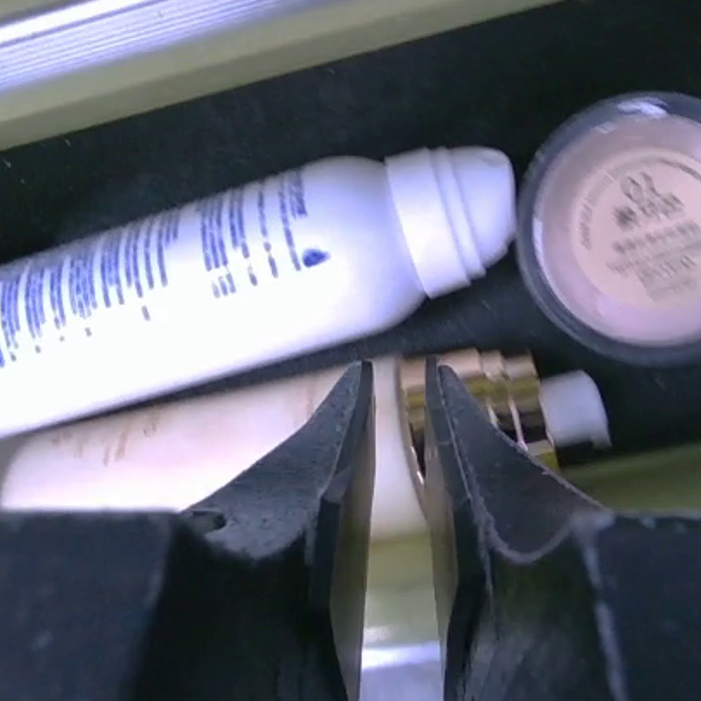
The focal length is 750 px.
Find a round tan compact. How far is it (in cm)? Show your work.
Position in the image: (656, 222)
Opposite edges: (655, 94), (655, 366)
Span in the image = 366 − 94 = 272 px
True span ≈ 6.3 cm
Depth = focal length × true span ÷ span in the image = 750 × 6.3 ÷ 272 = 17.4 cm
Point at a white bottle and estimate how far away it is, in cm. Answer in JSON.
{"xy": [161, 303], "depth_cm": 16.9}
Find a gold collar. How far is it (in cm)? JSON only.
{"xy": [513, 400], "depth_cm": 16.9}
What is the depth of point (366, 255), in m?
0.165
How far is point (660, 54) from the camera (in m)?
0.198
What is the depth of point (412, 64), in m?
0.207
